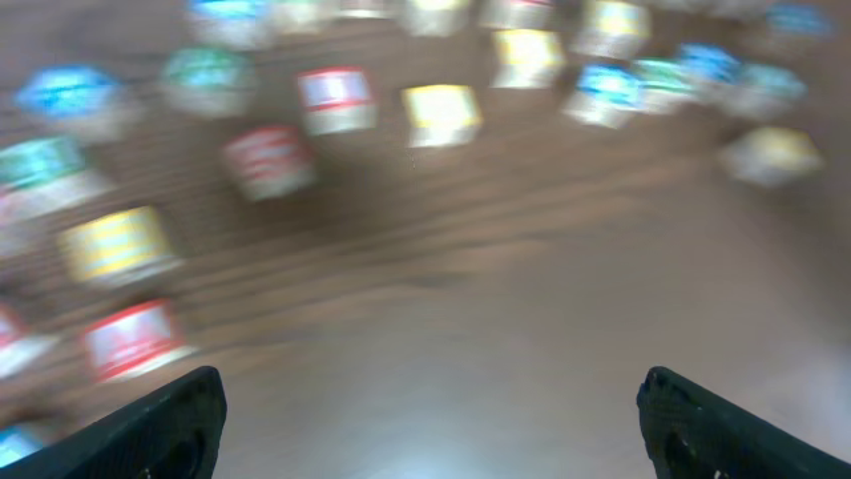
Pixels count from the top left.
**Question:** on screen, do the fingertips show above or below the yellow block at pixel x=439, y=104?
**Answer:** below

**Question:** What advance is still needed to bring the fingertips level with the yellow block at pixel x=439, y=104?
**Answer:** 0.231m

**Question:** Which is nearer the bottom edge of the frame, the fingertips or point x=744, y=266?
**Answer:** the fingertips

